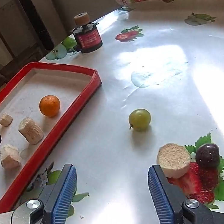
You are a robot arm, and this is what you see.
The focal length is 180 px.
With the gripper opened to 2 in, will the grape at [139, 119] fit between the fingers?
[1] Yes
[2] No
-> 1
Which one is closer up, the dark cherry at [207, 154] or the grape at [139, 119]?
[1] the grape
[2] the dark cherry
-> 2
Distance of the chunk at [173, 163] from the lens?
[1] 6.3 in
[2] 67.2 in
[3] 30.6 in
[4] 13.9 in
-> 1
